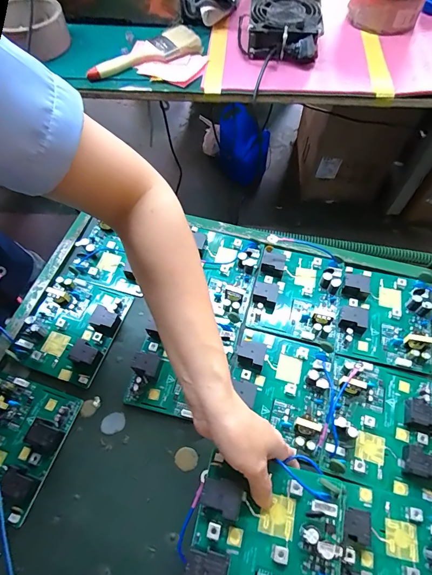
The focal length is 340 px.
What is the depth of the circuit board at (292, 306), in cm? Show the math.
Edges: (252, 289), (339, 308)
True span across the view ~ 12.0 cm
Span in pixels = sqrt((339 - 252)**2 + (308 - 289)**2) = 89 px
Depth = focal length * true span / span in pixels = 340 * 12.0 / 89 = 45.8 cm
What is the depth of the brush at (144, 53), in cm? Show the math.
Edges: (86, 72), (201, 41)
True span across the view ~ 20.5 cm
Span in pixels = sqrt((201 - 86)**2 + (72 - 41)**2) = 119 px
Depth = focal length * true span / span in pixels = 340 * 20.5 / 119 = 58.6 cm
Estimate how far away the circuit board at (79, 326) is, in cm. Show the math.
Edges: (92, 283), (46, 375)
True span across the view ~ 13.5 cm
Span in pixels = sqrt((92 - 46)**2 + (375 - 283)**2) = 103 px
Depth = focal length * true span / span in pixels = 340 * 13.5 / 103 = 44.6 cm
